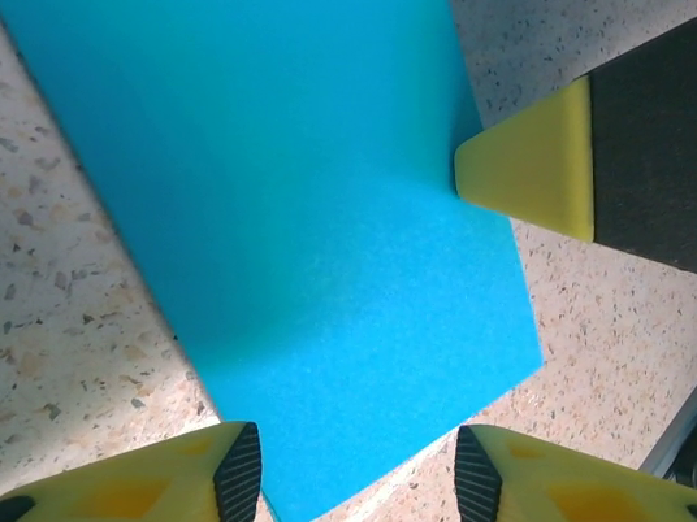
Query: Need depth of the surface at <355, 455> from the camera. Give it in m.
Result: Estimated at 0.141 m.
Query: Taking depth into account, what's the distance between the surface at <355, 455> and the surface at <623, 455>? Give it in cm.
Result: About 19.1 cm.
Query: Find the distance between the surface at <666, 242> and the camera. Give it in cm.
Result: I'd say 10.4 cm.
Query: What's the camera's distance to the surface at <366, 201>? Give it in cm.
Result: Depth: 13.5 cm.
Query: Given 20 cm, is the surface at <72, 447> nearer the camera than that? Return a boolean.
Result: true
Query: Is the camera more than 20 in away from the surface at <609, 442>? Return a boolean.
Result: false
